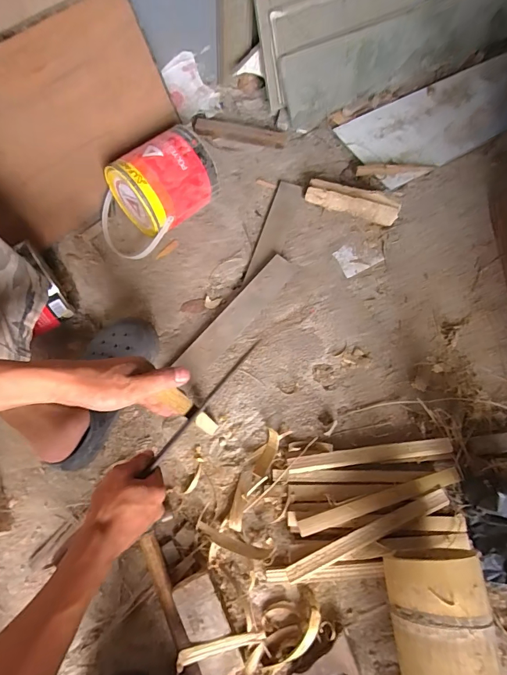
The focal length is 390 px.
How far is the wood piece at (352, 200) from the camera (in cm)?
84.2
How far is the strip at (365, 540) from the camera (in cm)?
59.1
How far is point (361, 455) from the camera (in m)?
0.64
